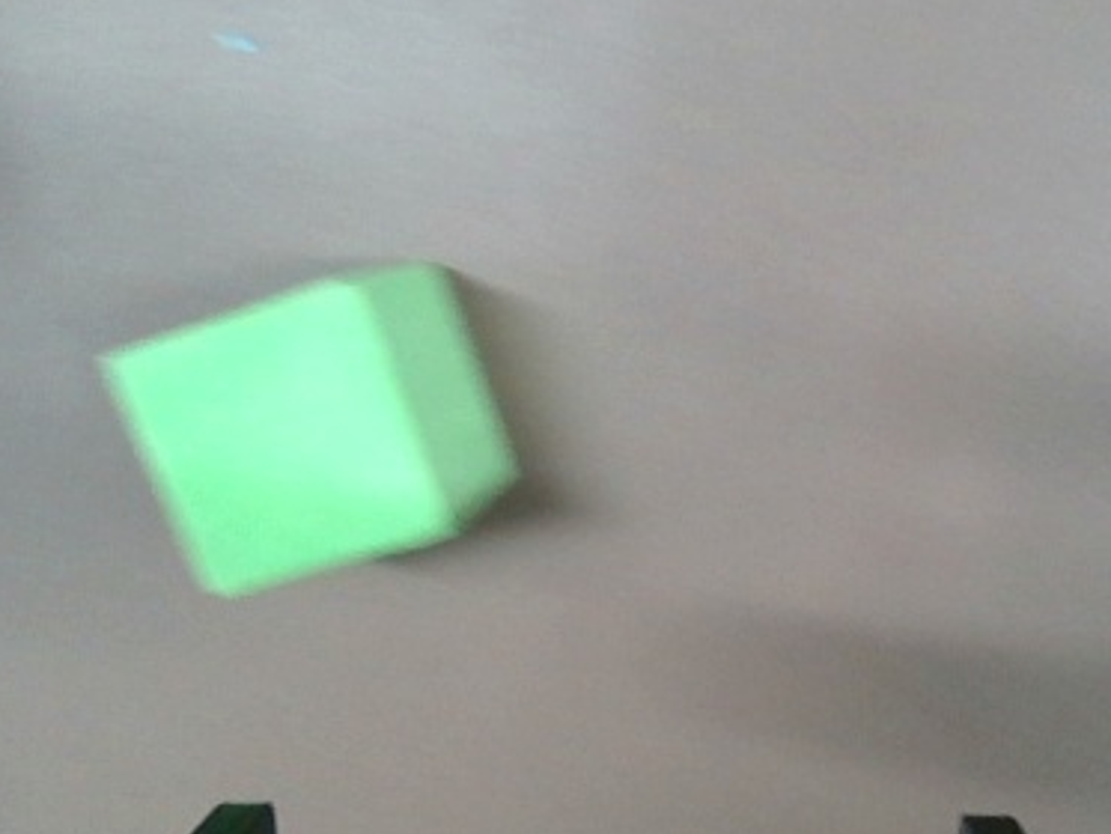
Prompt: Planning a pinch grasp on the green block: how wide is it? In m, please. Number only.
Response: 0.060

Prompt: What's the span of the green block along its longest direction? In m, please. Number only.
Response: 0.085

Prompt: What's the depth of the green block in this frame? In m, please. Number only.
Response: 0.254

